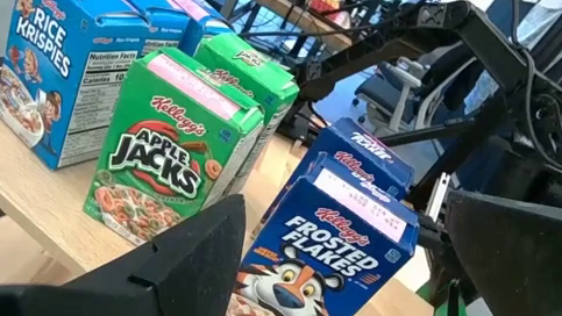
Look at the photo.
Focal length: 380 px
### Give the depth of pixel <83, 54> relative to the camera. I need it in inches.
9.2 in.

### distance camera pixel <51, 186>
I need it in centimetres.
27.1 cm.

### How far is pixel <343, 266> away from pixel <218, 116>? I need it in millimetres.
111 mm.

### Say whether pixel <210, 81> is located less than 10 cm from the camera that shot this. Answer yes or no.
No.

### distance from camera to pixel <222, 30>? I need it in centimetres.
30.1 cm.

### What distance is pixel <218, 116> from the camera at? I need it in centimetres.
21.2 cm.

